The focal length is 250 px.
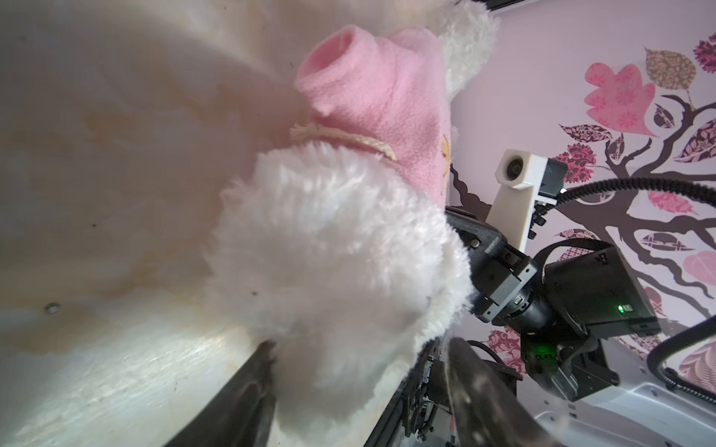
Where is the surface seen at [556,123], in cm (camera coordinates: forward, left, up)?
(59.8, -46.5, 19.9)

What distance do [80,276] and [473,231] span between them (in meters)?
0.229

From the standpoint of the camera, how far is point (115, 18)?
9.5 cm

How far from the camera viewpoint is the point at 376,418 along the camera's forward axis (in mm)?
309

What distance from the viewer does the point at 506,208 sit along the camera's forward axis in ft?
0.759

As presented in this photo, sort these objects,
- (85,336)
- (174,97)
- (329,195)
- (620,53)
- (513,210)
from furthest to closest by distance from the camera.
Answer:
(620,53), (513,210), (174,97), (85,336), (329,195)

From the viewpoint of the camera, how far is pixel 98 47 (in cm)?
9.1

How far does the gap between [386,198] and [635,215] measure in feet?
2.448

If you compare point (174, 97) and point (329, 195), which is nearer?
point (329, 195)

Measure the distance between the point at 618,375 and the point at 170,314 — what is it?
38.6 cm

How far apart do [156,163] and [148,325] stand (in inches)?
2.57

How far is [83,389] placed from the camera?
91 mm

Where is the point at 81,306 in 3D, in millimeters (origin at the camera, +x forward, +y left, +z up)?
(90, 101, -32)

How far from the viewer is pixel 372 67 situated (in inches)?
3.77

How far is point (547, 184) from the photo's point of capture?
215 mm

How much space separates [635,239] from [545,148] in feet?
0.843

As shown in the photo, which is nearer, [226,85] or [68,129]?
[68,129]

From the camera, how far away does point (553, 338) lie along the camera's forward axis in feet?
0.833

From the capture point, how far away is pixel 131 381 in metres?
0.103

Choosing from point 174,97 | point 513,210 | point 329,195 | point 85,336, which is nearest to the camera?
point 329,195

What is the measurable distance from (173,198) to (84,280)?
0.131 feet

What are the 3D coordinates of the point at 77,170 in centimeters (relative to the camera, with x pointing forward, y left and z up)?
(8.8, 10.0, 1.4)
